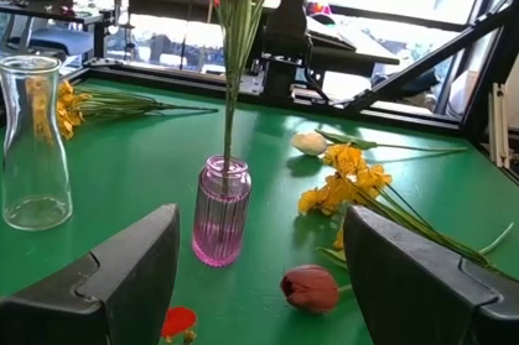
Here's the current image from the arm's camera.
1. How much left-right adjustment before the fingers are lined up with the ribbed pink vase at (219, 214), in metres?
0.017 metres to the left, approximately.
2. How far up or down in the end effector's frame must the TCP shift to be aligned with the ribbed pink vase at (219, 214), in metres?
Move the gripper 0.093 metres down.
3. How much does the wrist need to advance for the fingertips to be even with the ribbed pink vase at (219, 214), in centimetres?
17.2 centimetres ahead.
